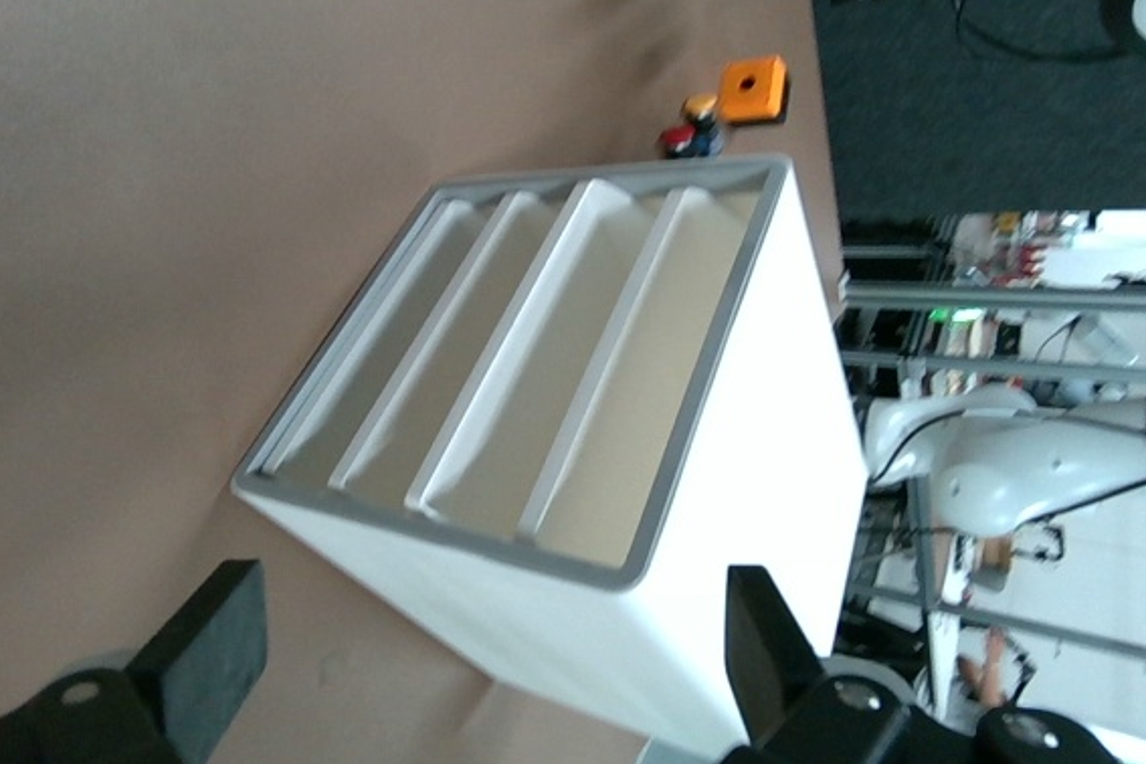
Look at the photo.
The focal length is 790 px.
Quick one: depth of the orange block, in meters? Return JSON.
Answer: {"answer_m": 1.08}
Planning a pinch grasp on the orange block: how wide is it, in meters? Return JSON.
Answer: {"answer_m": 0.09}
